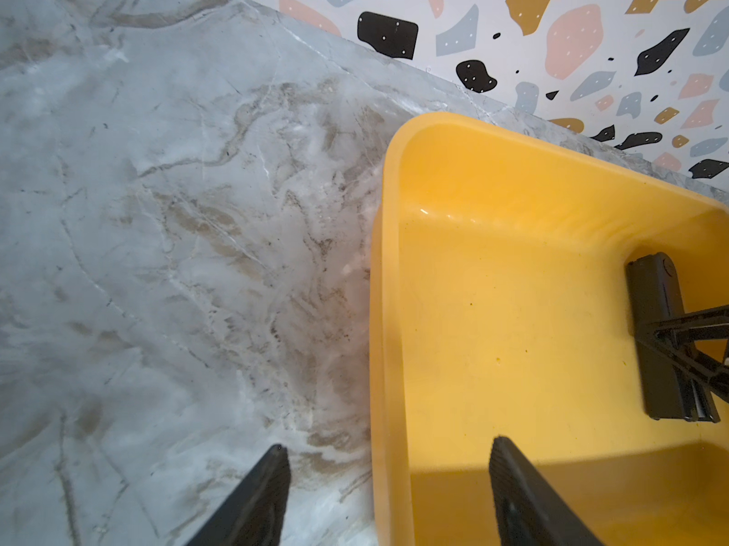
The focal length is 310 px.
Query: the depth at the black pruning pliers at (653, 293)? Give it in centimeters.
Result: 24.3 centimeters.
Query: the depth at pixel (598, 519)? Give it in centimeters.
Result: 18.5 centimeters.
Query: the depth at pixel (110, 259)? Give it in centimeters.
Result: 16.9 centimeters.
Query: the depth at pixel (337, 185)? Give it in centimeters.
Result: 22.3 centimeters.
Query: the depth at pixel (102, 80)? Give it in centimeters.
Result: 20.0 centimeters.
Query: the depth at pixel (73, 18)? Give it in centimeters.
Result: 20.9 centimeters.
